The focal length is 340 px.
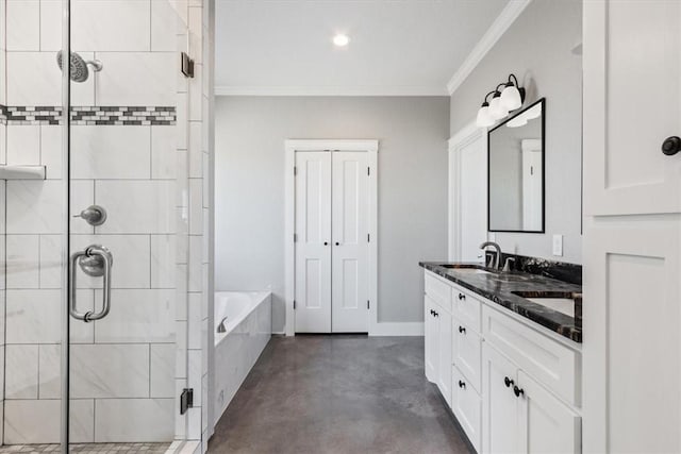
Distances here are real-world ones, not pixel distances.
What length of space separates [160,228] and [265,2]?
1696mm

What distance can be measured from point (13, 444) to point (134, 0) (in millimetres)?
2150

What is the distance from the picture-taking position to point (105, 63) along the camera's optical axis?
1.62 metres

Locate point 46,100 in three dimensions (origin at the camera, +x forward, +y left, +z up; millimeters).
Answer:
(1525, 1308, 563)

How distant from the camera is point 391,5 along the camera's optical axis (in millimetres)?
2365

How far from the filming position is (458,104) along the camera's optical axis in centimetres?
355

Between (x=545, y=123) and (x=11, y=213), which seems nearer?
(x=11, y=213)

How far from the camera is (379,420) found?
2.11 metres

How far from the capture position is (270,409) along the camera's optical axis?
222cm

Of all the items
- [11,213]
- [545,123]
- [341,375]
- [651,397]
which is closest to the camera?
[651,397]

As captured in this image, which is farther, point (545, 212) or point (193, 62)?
point (545, 212)

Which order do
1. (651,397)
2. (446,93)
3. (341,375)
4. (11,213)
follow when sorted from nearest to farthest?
1. (651,397)
2. (11,213)
3. (341,375)
4. (446,93)

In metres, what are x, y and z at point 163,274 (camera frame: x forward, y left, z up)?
(1.72, 0.89, -0.24)

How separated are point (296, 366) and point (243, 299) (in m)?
1.04

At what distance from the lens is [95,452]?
5.27ft

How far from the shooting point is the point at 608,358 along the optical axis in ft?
2.62

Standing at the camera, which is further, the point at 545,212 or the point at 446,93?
the point at 446,93

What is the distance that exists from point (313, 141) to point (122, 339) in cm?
266

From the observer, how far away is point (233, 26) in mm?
2604

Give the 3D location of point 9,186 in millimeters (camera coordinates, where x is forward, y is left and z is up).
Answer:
(1543, 1490, 182)

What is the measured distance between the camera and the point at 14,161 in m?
1.54

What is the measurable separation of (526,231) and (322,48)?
218 centimetres

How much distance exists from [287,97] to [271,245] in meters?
1.64
